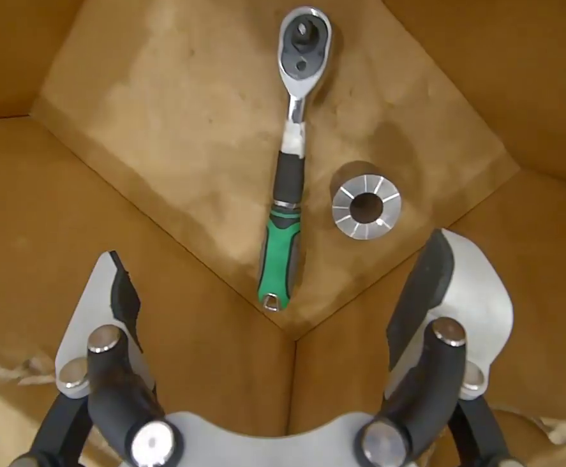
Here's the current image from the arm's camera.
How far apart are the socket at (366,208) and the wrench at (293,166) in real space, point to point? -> Somewhere around 58 millimetres.
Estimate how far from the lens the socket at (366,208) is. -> Roughly 209 millimetres from the viewpoint.
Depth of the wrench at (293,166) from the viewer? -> Maybe 200 millimetres.
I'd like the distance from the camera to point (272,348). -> 258 millimetres, roughly.
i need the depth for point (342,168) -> It's roughly 215 millimetres from the lens.
